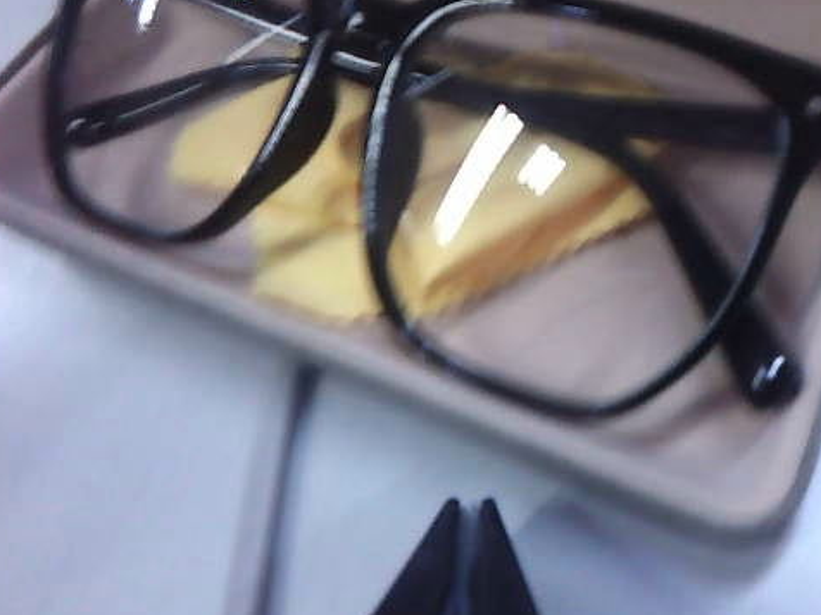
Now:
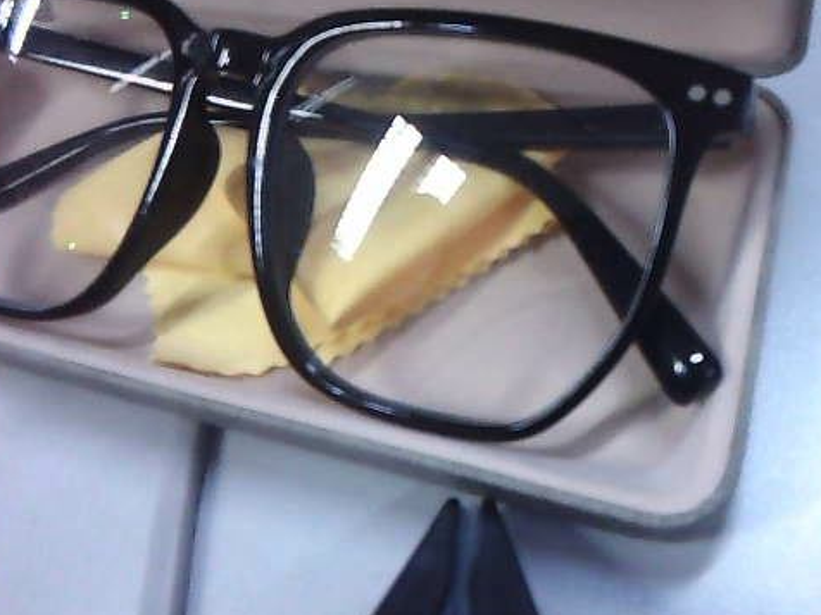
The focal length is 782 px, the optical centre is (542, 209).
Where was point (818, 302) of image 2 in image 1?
out of view
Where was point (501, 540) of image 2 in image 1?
on the gripper
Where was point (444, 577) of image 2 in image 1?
on the gripper
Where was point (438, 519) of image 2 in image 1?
on the gripper
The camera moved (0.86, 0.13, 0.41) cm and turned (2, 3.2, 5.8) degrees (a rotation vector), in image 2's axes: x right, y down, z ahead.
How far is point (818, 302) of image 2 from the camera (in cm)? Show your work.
In image 1: out of view, so can't triangulate
Depth ≈ 10.9 cm
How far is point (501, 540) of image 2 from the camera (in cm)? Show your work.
In image 1: it moves with the camera, so can't triangulate
Depth ≈ 8.7 cm
